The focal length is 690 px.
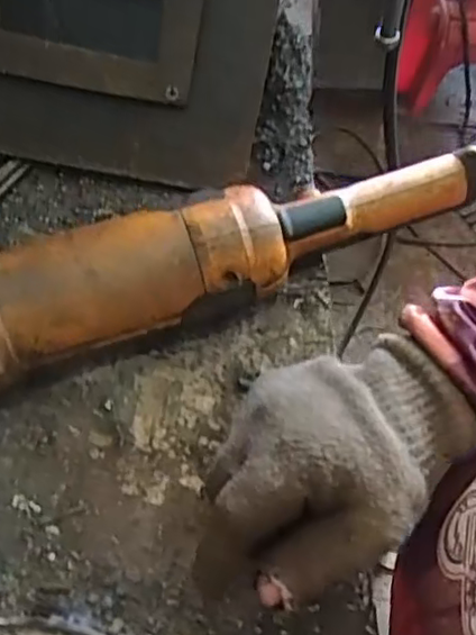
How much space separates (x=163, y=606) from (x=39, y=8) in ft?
1.081

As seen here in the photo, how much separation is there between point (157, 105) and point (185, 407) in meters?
0.175

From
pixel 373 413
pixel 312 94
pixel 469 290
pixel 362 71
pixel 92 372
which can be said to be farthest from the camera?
pixel 362 71

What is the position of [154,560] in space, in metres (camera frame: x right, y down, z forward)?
(-0.045, 0.130, 0.363)

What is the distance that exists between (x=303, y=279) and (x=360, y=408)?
11.4cm

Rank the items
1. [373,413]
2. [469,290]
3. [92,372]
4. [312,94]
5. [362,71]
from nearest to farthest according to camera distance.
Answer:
[373,413]
[469,290]
[92,372]
[312,94]
[362,71]

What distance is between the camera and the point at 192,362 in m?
0.394

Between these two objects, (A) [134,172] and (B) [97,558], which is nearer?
(B) [97,558]

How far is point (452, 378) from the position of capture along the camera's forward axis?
1.056 feet

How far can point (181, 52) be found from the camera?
0.388 meters

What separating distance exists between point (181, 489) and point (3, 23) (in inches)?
10.90

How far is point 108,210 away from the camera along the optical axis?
0.421m

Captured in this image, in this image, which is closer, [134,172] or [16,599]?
[16,599]

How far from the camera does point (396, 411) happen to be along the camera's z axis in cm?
31.9

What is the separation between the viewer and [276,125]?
0.425 meters

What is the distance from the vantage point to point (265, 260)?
351 mm

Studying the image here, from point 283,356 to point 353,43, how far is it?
115.7cm

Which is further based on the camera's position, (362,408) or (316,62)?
(316,62)

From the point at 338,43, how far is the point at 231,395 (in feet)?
3.869

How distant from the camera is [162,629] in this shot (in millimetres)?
352

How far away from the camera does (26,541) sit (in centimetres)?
36.4

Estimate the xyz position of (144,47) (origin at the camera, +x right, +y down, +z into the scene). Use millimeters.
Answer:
(-53, -151, 387)

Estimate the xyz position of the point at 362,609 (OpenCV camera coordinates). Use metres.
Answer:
(0.063, 0.150, 0.351)
